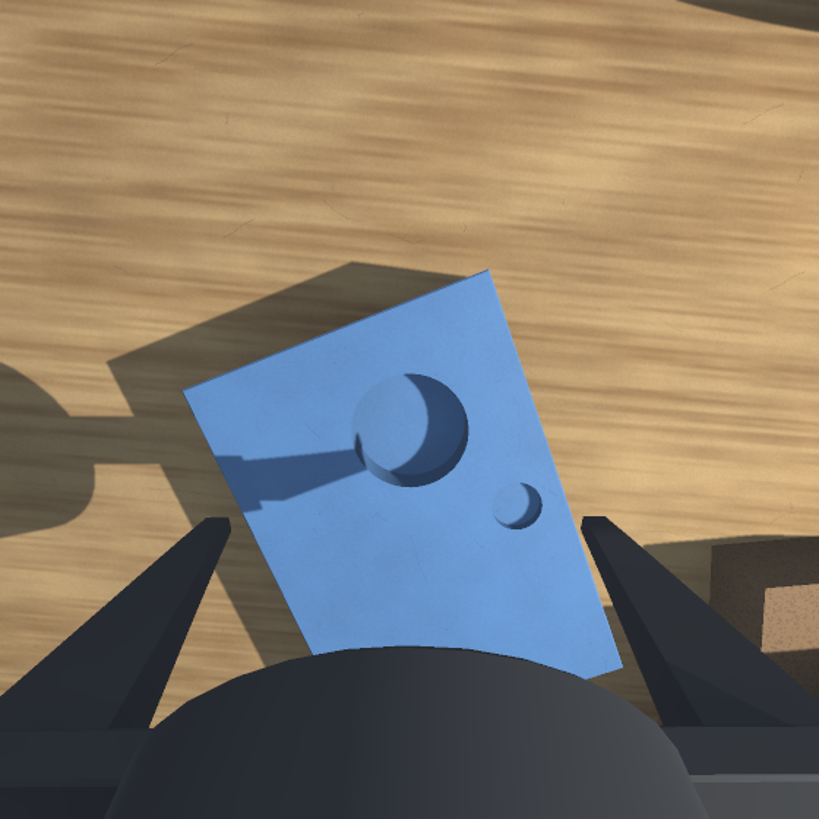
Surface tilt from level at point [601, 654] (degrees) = 0 degrees
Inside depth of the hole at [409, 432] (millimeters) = 11 mm
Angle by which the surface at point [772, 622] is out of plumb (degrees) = 90 degrees
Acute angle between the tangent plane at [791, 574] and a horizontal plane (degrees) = 90 degrees
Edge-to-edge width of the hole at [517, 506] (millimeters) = 15 mm
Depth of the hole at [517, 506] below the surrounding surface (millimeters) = 3 mm
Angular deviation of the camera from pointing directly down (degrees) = 12 degrees
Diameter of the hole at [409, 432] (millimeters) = 34 mm
